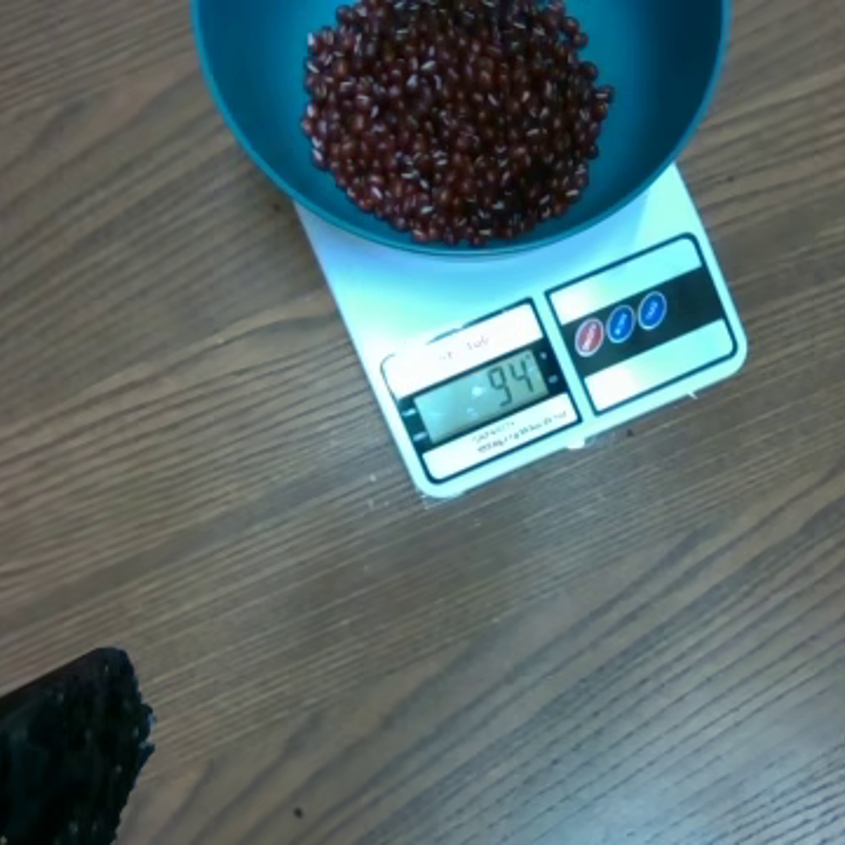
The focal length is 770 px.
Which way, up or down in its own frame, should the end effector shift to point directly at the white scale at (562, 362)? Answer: Down.
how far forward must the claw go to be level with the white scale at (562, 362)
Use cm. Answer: Roughly 22.5 cm.
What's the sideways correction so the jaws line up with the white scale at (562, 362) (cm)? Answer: 1.9 cm to the right.
